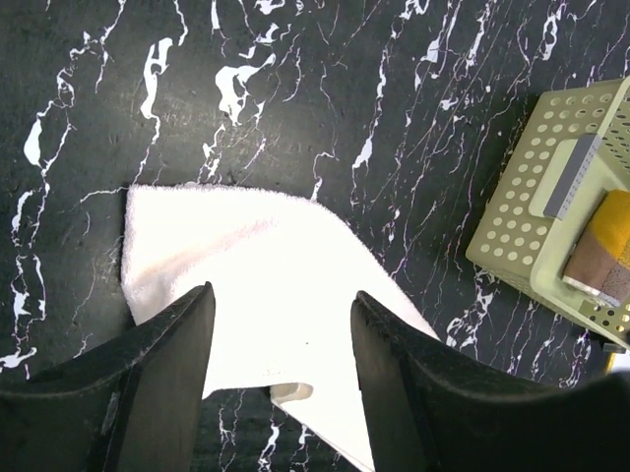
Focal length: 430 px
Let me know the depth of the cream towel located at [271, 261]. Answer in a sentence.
I'd estimate 12.5 in.
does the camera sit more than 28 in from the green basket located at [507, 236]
no
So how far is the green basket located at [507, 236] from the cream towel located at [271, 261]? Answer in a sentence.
I get 9.5 in.
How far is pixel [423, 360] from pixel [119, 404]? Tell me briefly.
Best guess: 2.2 in.
